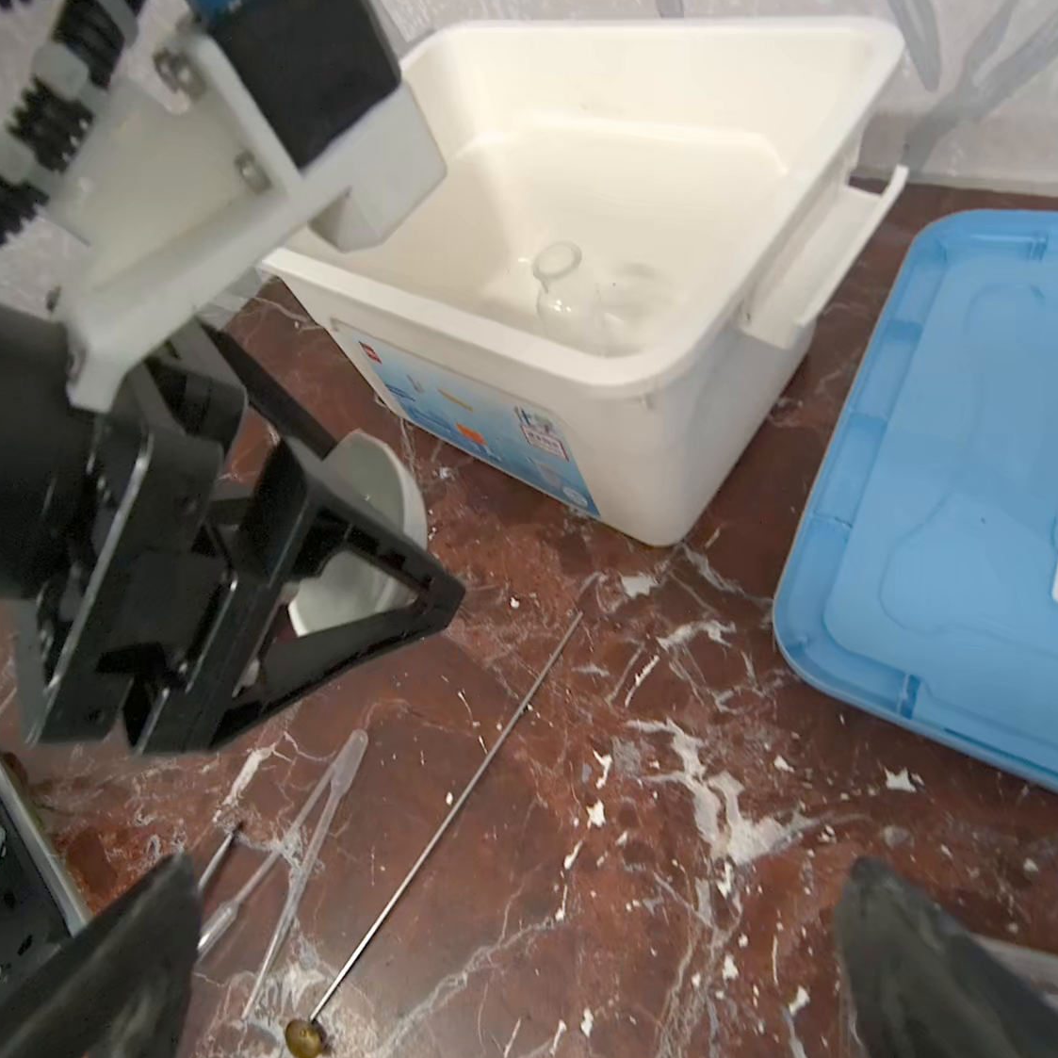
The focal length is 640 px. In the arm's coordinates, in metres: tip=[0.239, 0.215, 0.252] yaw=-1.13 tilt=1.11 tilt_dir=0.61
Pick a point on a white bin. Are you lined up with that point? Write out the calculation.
White bin: at (661, 145)
Where the gripper would land, going straight down: (679, 958)
Error right in the image: about 0.065 m, after correcting for the viewing angle (in raw pixels, the point is left of the landing spot)
Error up in the image: about 0.396 m
Image right, in the arm's axes = (cos(yaw), sin(yaw)) = (cos(-1.13), sin(-1.13)) = (0.427, -0.904)
Image up, in the arm's axes = (-sin(yaw), cos(yaw)) = (0.904, 0.427)
Move = error right * image right + error up * image up = 0.065 * (0.427, -0.904) + 0.396 * (0.904, 0.427) = (0.386, 0.110) m
Target = tip + move = (0.239, 0.215) + (0.386, 0.110) = (0.625, 0.325) m
Distance to move = sqrt(0.386^2 + 0.110^2) = 0.401 m
Lined up (within 0.02 m)? 0.401 >= 0.02, so no
